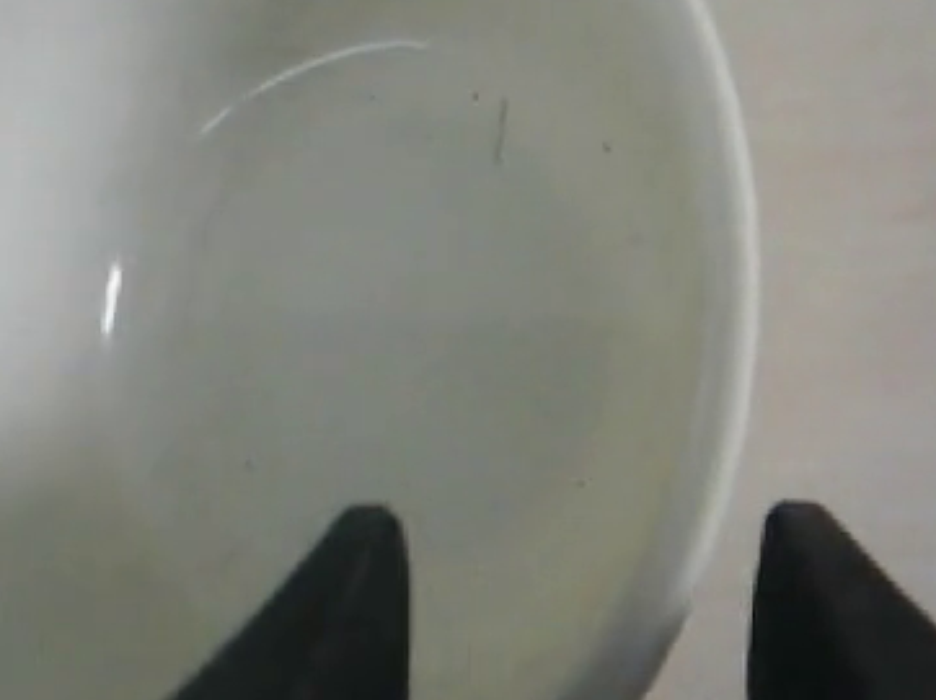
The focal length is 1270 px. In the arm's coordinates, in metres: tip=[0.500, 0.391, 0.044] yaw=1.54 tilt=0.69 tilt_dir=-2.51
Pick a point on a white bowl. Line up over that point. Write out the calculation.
White bowl: at (267, 164)
Where the gripper would land: (721, 574)
Offset right in the picture ~ -0.064 m
Offset up in the picture ~ 0.055 m
Picture right, in the arm's axes = (cos(yaw), sin(yaw)) = (cos(1.54), sin(1.54)) = (0.031, 1.000)
Picture up, in the arm's axes = (-sin(yaw), cos(yaw)) = (-1.000, 0.031)
Move = offset right * picture right + offset up * picture up = -0.064 * (0.031, 1.000) + 0.055 * (-1.000, 0.031) = (-0.057, -0.062) m
Goal = tip + move = (0.500, 0.391) + (-0.057, -0.062) = (0.443, 0.329) m
Length of the move = sqrt((-0.057)**2 + (-0.062)**2) = 0.084 m
Lined up before the move (within 0.02 m)? 0.084 >= 0.02, so no
